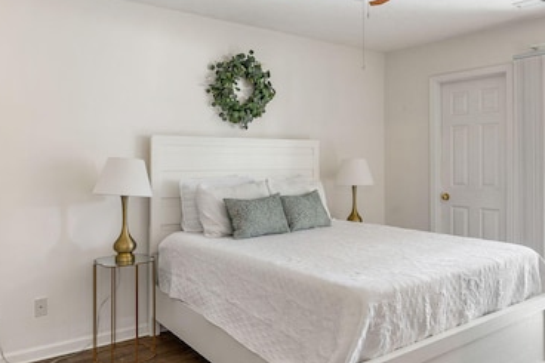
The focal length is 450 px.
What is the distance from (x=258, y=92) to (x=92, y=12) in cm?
135

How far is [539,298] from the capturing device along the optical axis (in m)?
2.42

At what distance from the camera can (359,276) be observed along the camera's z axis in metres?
1.98

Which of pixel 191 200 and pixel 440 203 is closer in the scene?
pixel 191 200

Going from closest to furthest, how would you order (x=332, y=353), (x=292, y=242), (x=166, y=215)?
(x=332, y=353), (x=292, y=242), (x=166, y=215)

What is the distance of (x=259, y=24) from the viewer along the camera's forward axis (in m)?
3.88

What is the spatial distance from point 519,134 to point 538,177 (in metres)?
0.40

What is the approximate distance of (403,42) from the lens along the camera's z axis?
440cm

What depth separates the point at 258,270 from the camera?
230 cm

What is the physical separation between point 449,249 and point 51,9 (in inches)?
116

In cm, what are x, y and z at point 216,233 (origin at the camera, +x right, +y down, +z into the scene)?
(-37, 36, 316)

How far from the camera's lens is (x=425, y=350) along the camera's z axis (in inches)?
73.1

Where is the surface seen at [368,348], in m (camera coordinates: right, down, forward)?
(0.37, 0.65, 1.73)

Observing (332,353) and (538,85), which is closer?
(332,353)

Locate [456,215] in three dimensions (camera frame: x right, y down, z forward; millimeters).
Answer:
(1789, 329, 4247)

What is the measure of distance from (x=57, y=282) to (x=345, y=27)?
9.89 ft

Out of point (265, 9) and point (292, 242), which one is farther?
point (265, 9)

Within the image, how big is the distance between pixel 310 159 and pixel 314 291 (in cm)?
242

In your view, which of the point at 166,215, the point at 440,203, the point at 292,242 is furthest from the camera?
the point at 440,203

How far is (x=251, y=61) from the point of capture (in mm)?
3841

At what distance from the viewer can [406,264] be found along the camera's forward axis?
219 cm

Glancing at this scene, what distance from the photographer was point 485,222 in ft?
13.1

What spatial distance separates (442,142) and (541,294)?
212cm
